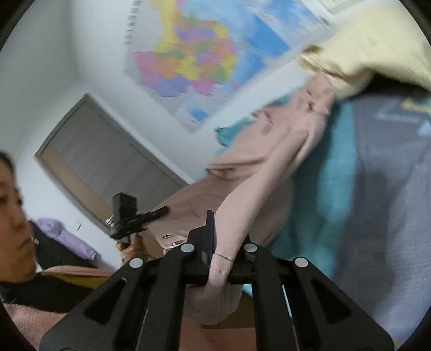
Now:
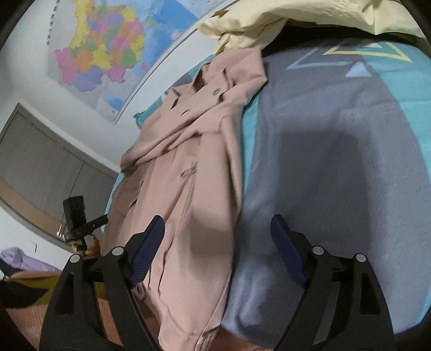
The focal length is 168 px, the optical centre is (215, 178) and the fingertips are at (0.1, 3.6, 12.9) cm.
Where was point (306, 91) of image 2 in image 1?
[391, 144]
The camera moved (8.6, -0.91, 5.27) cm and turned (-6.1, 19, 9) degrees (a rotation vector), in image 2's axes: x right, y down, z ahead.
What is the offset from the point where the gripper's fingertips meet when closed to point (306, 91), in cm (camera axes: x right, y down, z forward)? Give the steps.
Same point in image 1: (391, 144)
Lens distortion: too large to triangulate
Estimated depth ≈ 13.9 cm
Right of the camera ≈ 9.5 cm
Down from the camera ≈ -9.1 cm
Offset = (right, down, depth) - fingertips = (9.5, -9.1, 13.9) - (0.1, 3.6, 12.9) = (9.4, -12.7, 1.0) cm
Between the fingers? no
